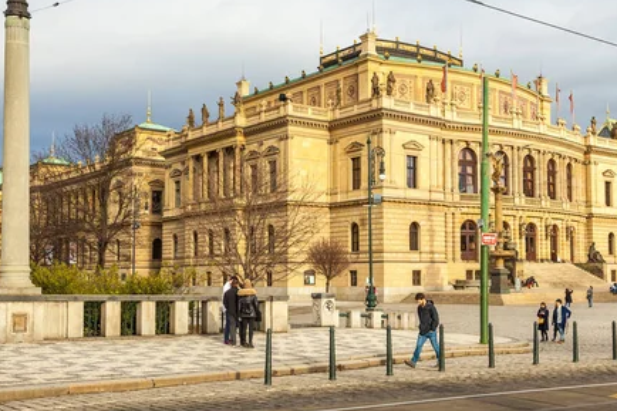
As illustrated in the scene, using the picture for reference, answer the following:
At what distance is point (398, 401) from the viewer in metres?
12.8

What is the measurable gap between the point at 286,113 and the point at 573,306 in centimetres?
2765

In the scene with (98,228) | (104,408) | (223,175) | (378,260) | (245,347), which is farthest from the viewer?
(223,175)

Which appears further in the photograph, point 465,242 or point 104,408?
point 465,242

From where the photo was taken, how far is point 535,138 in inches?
2872

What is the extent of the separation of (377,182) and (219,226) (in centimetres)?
1261

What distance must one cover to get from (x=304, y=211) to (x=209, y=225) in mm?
8602

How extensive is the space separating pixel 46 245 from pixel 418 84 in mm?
35663

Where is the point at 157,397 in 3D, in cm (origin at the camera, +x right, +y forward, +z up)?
(-251, 1333, -318)

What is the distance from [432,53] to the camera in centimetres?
7922

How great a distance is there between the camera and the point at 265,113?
68.3 metres

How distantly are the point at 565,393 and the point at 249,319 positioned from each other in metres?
9.49

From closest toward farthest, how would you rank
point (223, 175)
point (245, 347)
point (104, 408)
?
point (104, 408) → point (245, 347) → point (223, 175)

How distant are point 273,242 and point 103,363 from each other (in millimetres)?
32324

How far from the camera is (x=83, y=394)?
13.6 meters

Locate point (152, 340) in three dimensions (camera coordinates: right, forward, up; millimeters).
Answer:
(-4436, 22957, -3850)

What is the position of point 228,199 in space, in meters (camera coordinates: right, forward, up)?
(-6.28, 63.14, 0.44)

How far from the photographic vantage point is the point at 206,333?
84.1 ft

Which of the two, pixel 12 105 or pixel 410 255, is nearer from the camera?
pixel 12 105

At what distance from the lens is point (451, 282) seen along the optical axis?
6518cm

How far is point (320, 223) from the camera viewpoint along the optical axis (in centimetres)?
6585

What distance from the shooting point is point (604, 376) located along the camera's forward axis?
16793 millimetres

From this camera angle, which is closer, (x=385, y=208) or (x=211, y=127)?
(x=385, y=208)
